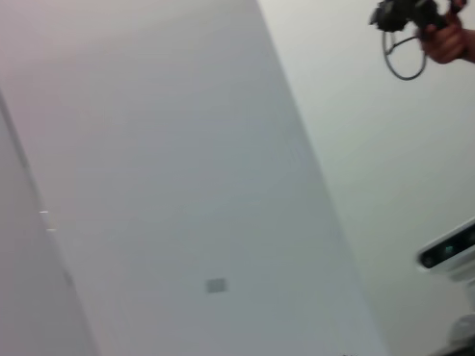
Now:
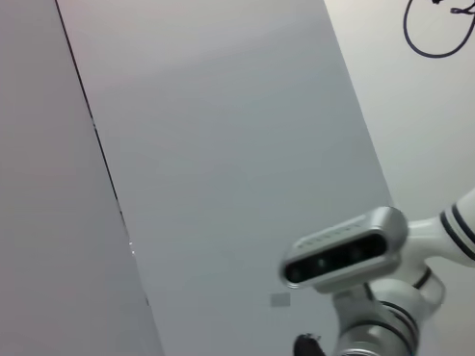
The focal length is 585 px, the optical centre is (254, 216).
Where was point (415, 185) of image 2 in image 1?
[336, 148]
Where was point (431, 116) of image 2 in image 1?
[348, 79]
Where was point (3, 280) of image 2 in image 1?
out of view
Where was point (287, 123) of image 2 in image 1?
[214, 103]
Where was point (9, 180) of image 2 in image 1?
out of view
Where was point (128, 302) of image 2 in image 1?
[55, 300]
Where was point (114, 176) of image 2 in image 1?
[29, 165]
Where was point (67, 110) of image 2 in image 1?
out of view
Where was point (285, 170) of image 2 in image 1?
[214, 153]
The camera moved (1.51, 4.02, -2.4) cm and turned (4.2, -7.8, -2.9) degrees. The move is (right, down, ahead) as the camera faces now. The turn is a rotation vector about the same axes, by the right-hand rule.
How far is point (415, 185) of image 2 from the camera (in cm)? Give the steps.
Match in image 1: (336, 148)
Lens distortion: small
With the camera's turn undone = (336, 148) rotated by (-4.2, 7.8, 2.9) degrees = (421, 196)
Disparity in y = 196 - 185 = 11 px
Pixels from centre = 196 - 216 = -20 px
Depth = (focal length * move down - pixels from centre * move ahead) / disparity = (585 * 4.02 - (-20) * (-2.4)) / 11 = (2351.7 - 48) / 11 = 2303.7 / 11 = 209.4 cm
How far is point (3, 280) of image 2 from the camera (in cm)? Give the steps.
Match in image 1: out of view, so can't triangulate
Estimated depth: about 63.2 cm
